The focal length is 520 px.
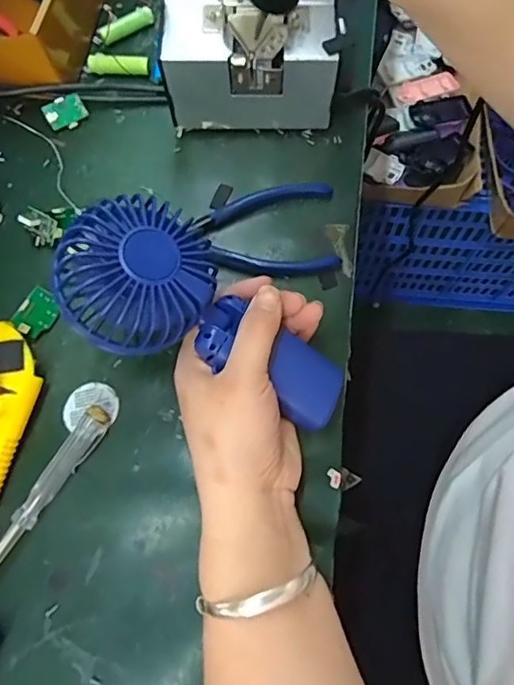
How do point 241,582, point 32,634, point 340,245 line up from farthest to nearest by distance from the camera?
point 340,245
point 32,634
point 241,582

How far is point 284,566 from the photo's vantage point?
286 millimetres

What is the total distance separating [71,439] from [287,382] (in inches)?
5.52

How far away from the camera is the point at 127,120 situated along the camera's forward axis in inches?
16.36

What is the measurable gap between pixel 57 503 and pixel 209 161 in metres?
0.26

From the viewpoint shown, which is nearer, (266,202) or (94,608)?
(94,608)

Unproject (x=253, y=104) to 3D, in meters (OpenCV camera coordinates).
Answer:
(-0.002, -0.181, 0.374)

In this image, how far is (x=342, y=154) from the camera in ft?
1.33

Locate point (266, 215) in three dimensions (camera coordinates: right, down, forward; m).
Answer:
(0.008, -0.100, 0.393)

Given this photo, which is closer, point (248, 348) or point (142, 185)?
point (248, 348)

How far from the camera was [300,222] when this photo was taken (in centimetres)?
39.3

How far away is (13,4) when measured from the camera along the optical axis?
444 mm

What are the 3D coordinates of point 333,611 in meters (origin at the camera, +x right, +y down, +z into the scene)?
(0.042, 0.138, 0.297)

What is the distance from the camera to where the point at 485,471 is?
0.38 m

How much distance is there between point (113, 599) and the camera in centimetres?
33.0

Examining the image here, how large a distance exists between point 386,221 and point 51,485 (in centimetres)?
64.3

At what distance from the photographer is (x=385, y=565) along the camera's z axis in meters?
0.48

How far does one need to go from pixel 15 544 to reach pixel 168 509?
87 mm

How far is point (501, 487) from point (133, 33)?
454 millimetres

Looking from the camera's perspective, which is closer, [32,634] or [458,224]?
[32,634]

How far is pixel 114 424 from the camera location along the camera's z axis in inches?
13.89

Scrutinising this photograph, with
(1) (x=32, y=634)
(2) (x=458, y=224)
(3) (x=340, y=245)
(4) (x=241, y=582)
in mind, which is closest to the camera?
(4) (x=241, y=582)

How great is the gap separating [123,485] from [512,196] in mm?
641
